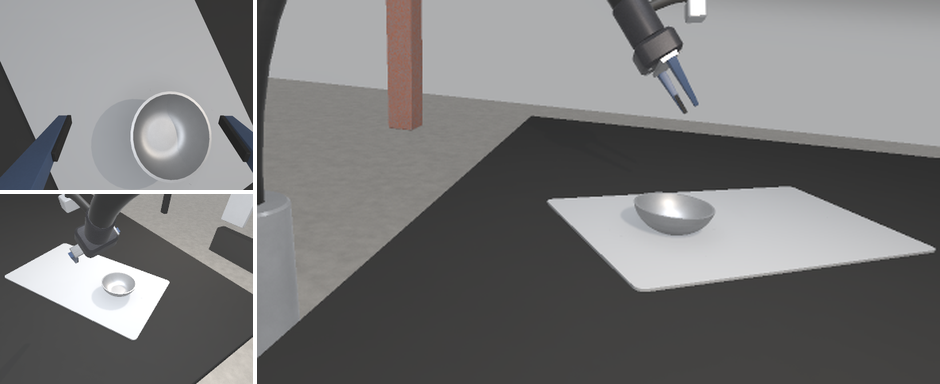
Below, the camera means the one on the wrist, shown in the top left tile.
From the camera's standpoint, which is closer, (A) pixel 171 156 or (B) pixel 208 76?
(A) pixel 171 156

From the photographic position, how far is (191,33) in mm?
292

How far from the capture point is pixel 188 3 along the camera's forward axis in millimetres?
297

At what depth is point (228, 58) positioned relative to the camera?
1.008 ft

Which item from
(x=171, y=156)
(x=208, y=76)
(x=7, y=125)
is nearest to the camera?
(x=7, y=125)

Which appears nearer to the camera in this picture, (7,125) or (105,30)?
(7,125)

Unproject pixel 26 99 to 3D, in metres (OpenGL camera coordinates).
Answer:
(-0.106, -0.005, -0.223)

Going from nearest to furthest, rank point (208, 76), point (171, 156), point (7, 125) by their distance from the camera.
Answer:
point (7, 125), point (171, 156), point (208, 76)

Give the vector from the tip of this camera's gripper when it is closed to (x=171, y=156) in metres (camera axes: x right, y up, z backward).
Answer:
(0.043, -0.061, -0.141)

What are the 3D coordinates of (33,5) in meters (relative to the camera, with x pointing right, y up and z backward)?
(-0.106, 0.101, -0.238)

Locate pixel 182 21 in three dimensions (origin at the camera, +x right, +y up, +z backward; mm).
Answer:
(77, 101, -290)

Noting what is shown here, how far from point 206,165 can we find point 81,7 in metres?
0.25

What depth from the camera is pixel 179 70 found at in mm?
279

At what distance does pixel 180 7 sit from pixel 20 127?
253mm

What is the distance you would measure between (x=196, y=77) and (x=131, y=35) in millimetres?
104

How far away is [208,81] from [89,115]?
0.551 ft

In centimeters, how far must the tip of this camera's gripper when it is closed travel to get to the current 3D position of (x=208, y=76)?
20.9

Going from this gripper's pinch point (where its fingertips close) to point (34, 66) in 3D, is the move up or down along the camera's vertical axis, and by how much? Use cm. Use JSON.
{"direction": "up", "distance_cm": 4.4}

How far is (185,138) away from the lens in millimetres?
261

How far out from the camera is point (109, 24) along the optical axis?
0.854 feet

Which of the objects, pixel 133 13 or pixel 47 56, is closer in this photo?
pixel 47 56

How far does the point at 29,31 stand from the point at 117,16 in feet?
0.35

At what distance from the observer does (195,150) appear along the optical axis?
0.25 m

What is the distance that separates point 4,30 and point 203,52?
247mm

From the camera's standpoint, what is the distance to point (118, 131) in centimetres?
24.5

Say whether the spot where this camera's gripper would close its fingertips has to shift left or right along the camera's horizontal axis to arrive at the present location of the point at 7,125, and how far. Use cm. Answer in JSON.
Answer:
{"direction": "left", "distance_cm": 13.3}

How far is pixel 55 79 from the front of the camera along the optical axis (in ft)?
0.77
